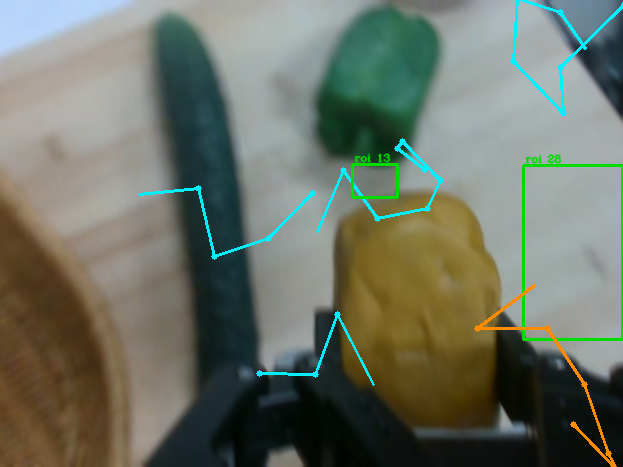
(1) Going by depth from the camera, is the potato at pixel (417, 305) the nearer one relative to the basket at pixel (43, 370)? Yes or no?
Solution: Yes
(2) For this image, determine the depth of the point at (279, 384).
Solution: Around 138 mm
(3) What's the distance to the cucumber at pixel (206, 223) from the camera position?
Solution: Around 341 mm
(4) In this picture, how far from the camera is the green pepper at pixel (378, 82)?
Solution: Around 335 mm
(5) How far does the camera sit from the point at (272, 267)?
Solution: Around 363 mm
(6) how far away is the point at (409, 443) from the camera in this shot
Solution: Around 97 mm
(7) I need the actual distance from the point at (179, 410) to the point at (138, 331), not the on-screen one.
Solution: Around 52 mm
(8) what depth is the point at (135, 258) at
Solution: Around 363 mm
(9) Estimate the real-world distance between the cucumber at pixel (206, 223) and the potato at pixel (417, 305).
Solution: Around 211 mm
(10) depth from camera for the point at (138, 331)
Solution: Around 351 mm
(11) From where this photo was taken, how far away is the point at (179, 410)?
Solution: Around 340 mm
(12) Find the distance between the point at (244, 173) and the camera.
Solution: Around 379 mm
